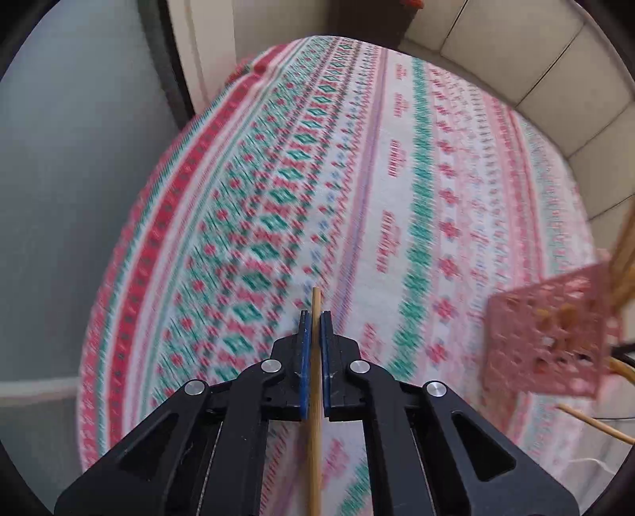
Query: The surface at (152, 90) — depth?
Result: 125 mm
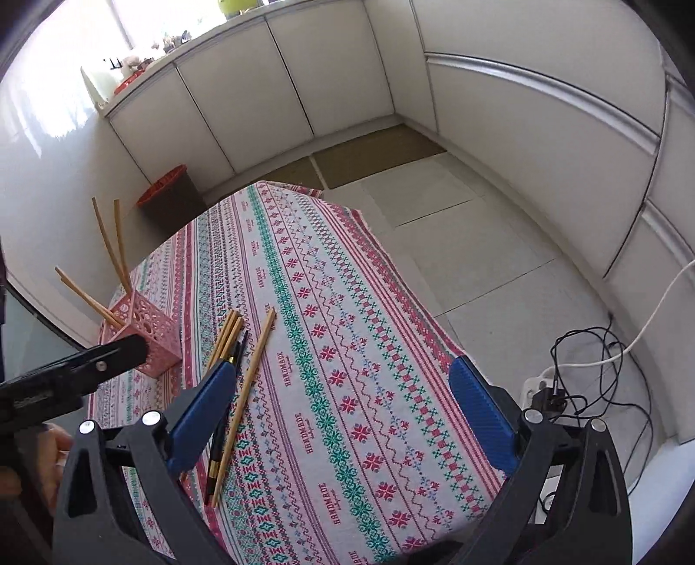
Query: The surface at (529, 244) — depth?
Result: 558 mm
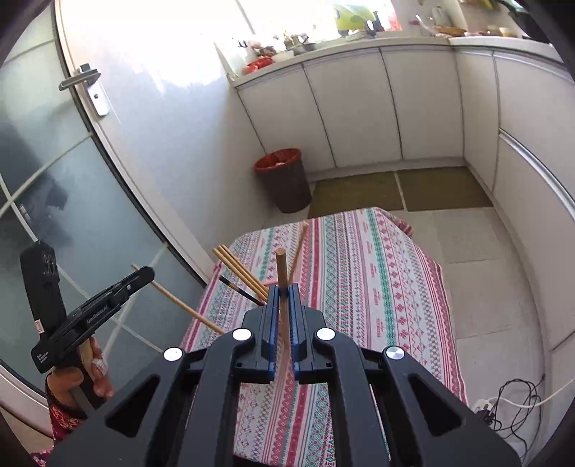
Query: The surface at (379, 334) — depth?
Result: 369 mm
